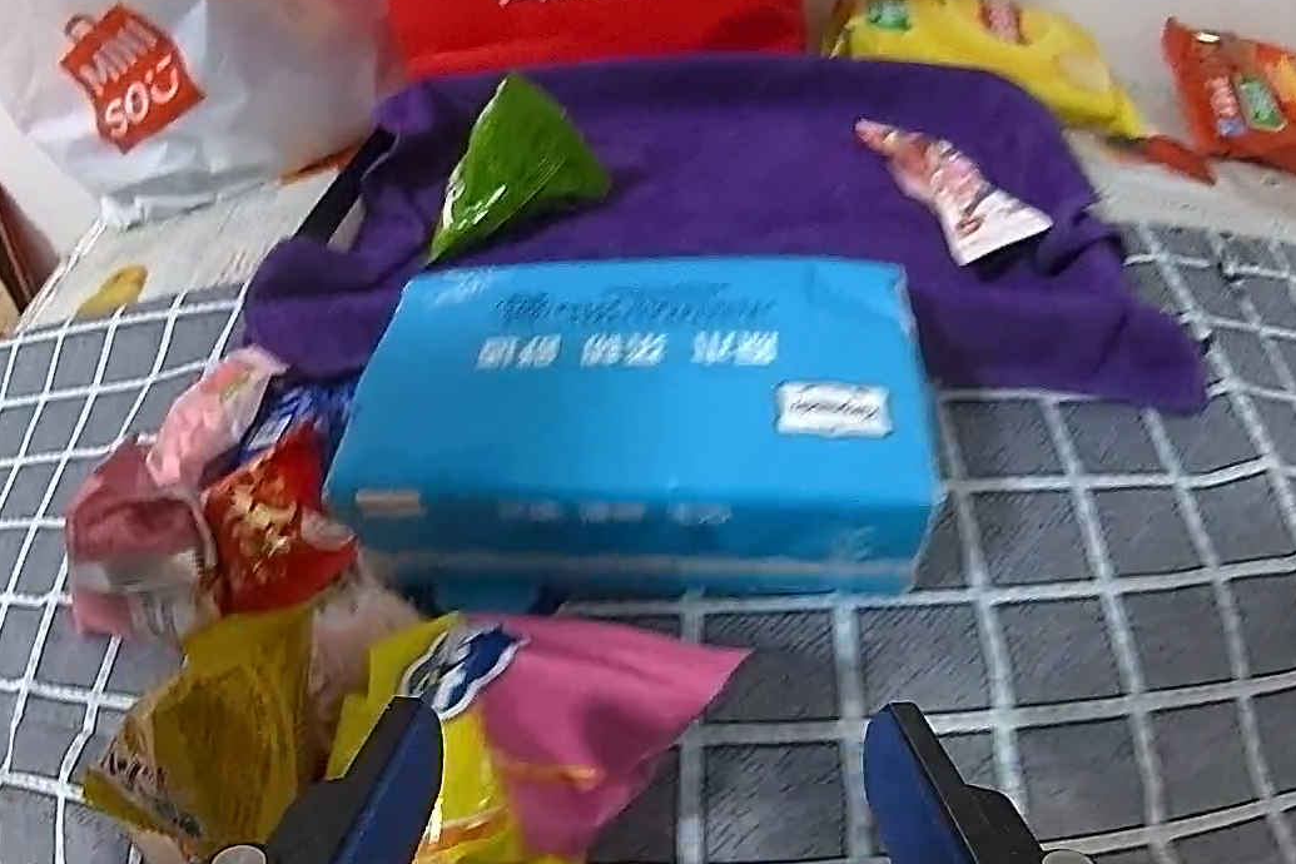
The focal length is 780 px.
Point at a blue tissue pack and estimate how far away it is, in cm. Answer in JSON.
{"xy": [649, 427], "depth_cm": 18.2}
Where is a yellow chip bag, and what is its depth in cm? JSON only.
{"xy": [203, 766], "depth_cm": 13.9}
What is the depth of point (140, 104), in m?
0.332
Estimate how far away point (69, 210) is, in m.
0.576
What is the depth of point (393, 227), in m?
0.330
